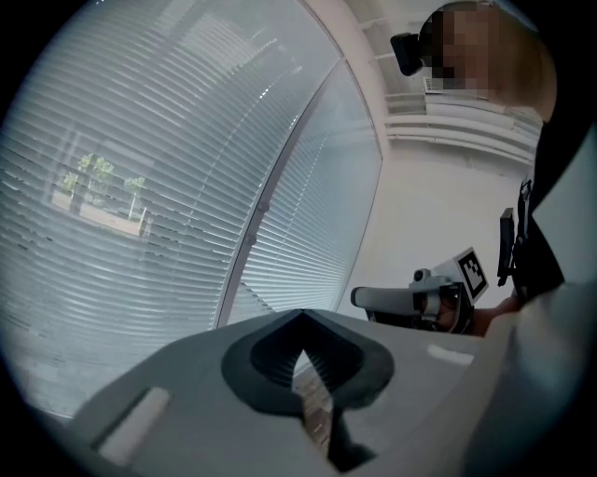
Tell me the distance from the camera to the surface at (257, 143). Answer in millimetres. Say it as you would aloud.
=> Three hundred fifty-six millimetres
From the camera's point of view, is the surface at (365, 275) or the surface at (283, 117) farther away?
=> The surface at (365, 275)
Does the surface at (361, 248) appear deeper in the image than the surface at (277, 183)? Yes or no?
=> Yes
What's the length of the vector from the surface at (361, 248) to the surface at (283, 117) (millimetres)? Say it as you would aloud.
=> One thousand one hundred eighty-seven millimetres
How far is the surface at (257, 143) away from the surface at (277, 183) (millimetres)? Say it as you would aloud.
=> One hundred forty-one millimetres
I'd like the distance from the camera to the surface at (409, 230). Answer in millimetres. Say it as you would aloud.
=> One thousand one hundred forty-one millimetres
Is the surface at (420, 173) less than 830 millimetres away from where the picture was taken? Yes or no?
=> No
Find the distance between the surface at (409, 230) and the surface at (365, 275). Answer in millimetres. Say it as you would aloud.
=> Six hundred thirteen millimetres
